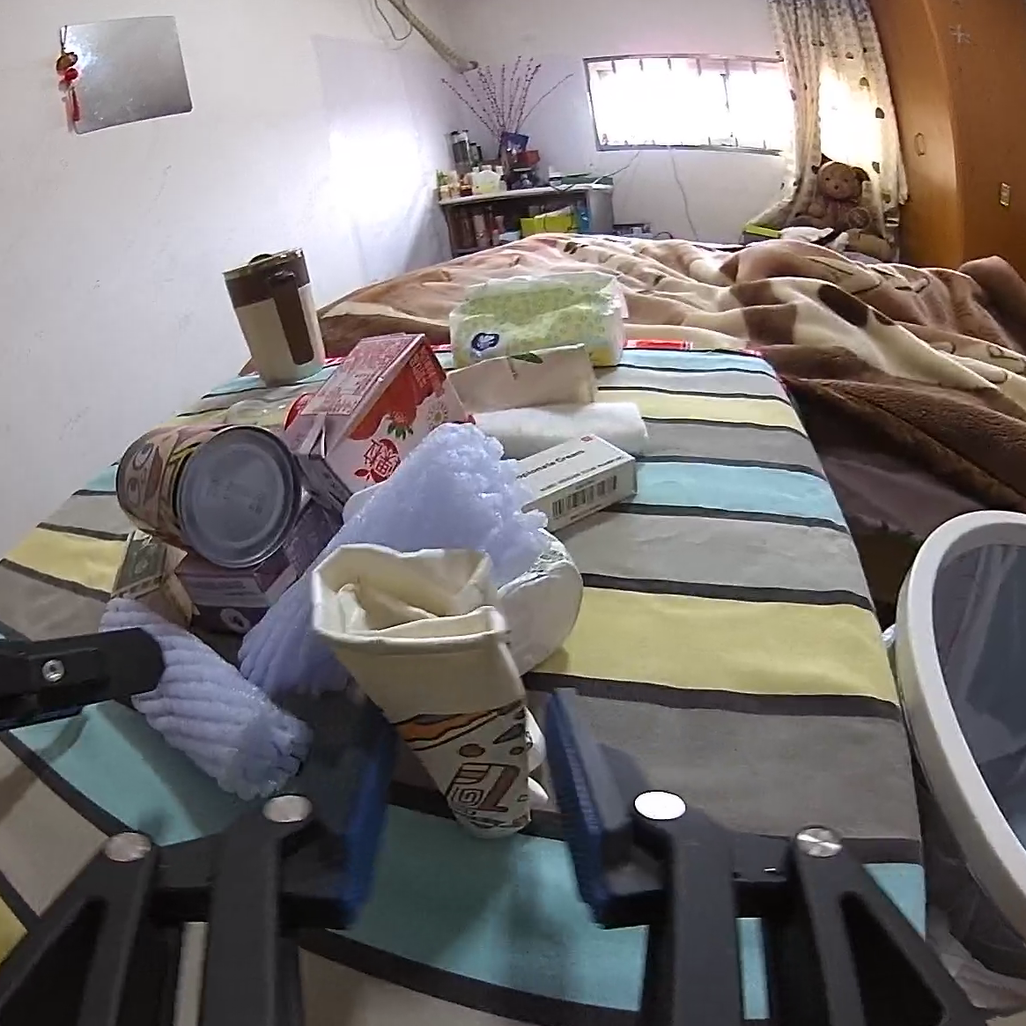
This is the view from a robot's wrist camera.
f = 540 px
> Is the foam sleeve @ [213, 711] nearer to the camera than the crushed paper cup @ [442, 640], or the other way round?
crushed paper cup
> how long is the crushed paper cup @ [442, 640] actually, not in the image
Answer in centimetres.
6.0
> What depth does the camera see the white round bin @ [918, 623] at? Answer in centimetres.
14.6
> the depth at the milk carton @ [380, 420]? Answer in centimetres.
19.8
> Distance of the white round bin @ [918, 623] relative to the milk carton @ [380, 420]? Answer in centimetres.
21.8
